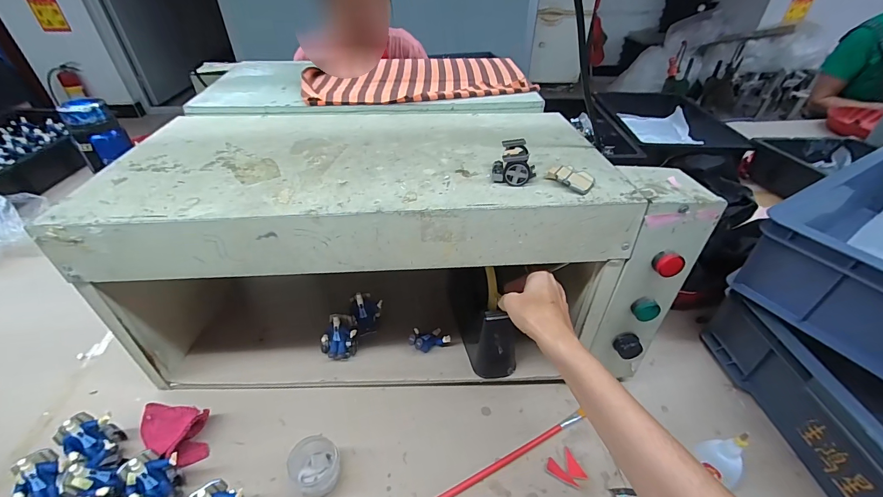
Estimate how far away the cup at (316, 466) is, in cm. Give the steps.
Edges: (313, 435), (313, 496)
Real size across the view ≈ 7.1 cm
Size in pixels = 496 - 435 = 61 px
Focal length ≈ 370 px
Depth = focal length * real size / size in pixels = 370 * 7.1 / 61 = 43.1 cm
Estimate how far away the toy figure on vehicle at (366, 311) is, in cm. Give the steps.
Edges: (364, 292), (364, 335)
Real size across the view ≈ 6.5 cm
Size in pixels = 335 - 292 = 43 px
Depth = focal length * real size / size in pixels = 370 * 6.5 / 43 = 55.9 cm
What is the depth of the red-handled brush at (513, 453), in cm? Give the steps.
Edges: (444, 496), (584, 412)
Real size across the view ≈ 19.4 cm
Size in pixels = sqrt((584 - 444)^2 + (496 - 412)^2) = 163 px
Depth = focal length * real size / size in pixels = 370 * 19.4 / 163 = 44.0 cm
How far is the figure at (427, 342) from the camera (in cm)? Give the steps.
Edges: (408, 339), (451, 341)
Real size across the view ≈ 6.2 cm
Size in pixels = sqrt((451 - 408)^2 + (341 - 339)^2) = 43 px
Depth = focal length * real size / size in pixels = 370 * 6.2 / 43 = 53.3 cm
